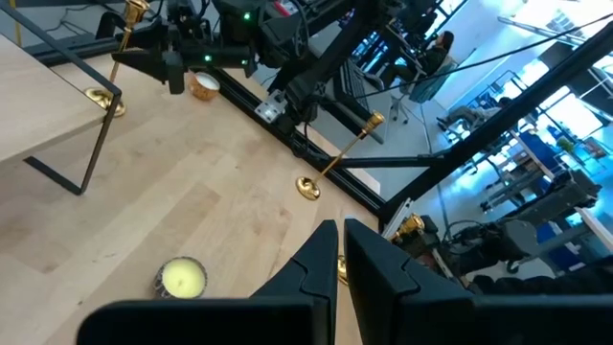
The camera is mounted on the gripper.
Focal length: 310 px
- camera-to-surface at [507, 35] distance: 177.4 inches
- nearer to lens (the surface at [372, 295] / the surface at [291, 228]): the surface at [372, 295]
- depth reading for the surface at [55, 311]: 12.5 inches
- the surface at [328, 176] depth from viewpoint: 32.7 inches
- camera depth of the surface at [473, 97]: 188.8 inches
- the surface at [578, 111] distance from viewpoint: 168.9 inches
